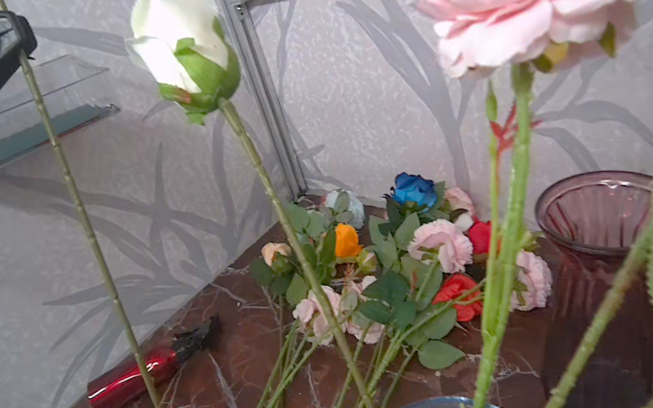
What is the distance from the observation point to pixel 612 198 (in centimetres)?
36.7

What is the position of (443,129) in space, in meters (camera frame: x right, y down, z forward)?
(0.182, -0.108, 0.711)

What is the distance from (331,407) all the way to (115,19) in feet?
2.056

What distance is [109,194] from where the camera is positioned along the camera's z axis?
0.735 meters

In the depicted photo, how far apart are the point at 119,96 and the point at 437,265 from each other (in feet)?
1.823

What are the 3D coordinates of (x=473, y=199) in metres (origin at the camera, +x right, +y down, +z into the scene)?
(0.239, -0.006, 0.738)

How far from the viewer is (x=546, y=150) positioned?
2.029 ft

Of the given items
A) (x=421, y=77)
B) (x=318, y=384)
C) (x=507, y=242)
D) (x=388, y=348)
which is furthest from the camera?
(x=421, y=77)

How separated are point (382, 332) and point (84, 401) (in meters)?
0.451

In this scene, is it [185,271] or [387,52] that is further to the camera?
[185,271]

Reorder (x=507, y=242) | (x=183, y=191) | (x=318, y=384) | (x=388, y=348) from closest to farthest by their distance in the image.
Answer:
(x=507, y=242), (x=388, y=348), (x=318, y=384), (x=183, y=191)

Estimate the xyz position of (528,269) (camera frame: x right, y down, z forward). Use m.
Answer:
(0.235, 0.073, 0.526)

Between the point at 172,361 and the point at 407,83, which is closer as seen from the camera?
the point at 172,361

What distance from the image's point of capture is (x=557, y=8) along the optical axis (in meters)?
0.139

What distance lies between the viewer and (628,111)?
1.751 feet

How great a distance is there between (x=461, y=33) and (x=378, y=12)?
558 mm

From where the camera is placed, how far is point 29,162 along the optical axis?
2.126 ft

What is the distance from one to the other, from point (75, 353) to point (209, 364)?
10.44 inches

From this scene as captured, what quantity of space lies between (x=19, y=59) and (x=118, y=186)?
55.3 centimetres

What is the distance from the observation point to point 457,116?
68.2 cm

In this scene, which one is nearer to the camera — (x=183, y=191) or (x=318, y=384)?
(x=318, y=384)

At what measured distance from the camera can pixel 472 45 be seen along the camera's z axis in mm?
152

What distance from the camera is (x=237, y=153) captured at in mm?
908
